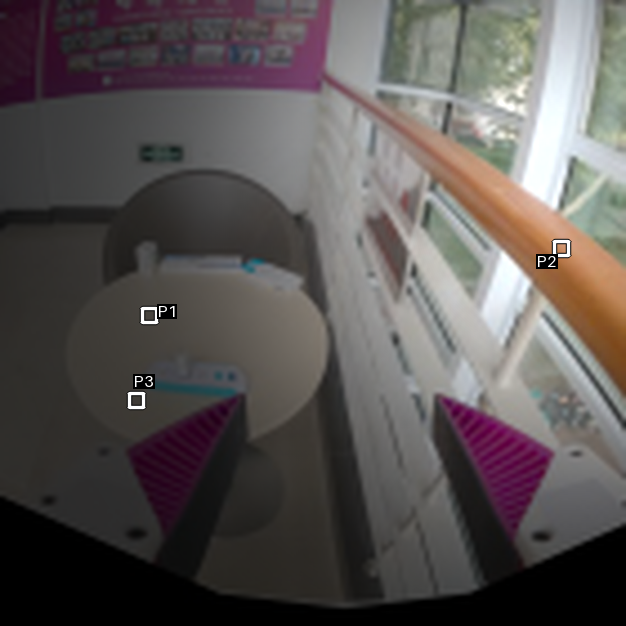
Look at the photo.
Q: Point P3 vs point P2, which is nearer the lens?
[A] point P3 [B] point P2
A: B
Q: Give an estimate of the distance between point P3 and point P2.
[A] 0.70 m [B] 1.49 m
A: A
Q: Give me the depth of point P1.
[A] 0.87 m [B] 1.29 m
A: A
